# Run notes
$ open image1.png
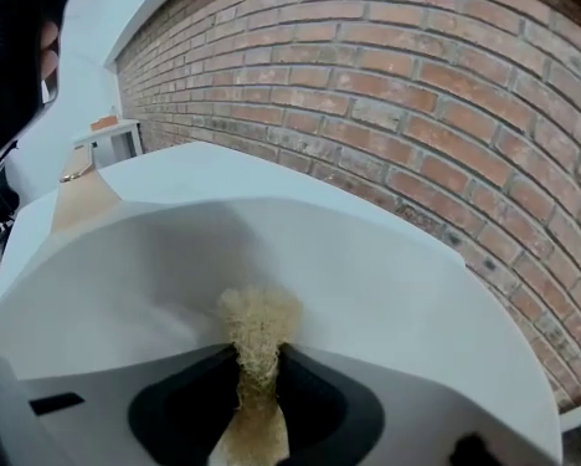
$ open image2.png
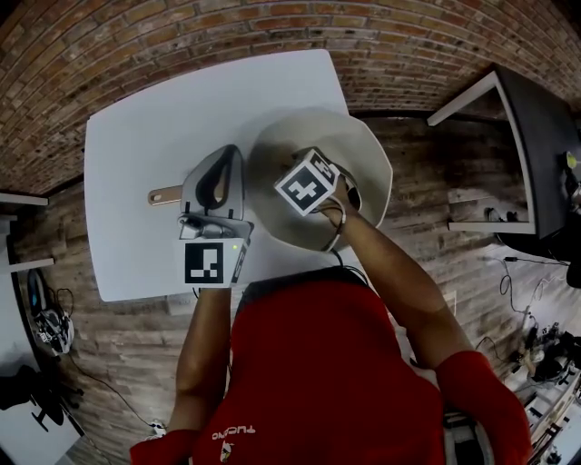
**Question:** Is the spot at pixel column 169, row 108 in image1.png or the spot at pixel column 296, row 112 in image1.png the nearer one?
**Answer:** The spot at pixel column 296, row 112 in image1.png

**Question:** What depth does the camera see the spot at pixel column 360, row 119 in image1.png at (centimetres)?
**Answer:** 41.2 centimeters

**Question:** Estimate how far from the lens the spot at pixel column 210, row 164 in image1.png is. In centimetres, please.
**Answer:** 42.5 centimeters

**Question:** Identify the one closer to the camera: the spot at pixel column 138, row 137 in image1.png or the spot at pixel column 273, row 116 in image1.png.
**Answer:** The spot at pixel column 273, row 116 in image1.png

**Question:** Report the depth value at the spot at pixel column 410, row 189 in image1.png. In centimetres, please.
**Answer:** 41.0 centimeters

